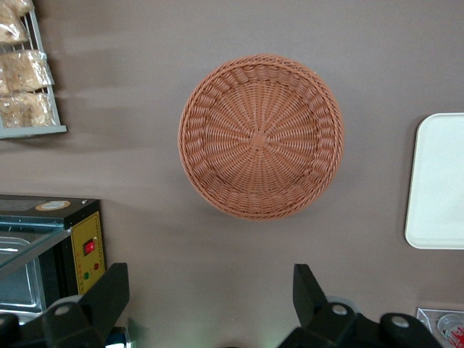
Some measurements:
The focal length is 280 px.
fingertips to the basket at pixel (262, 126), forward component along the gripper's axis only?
Around 389 millimeters to go.
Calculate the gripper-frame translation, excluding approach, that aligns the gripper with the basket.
Go 68 millimeters to the right and 86 millimeters up.
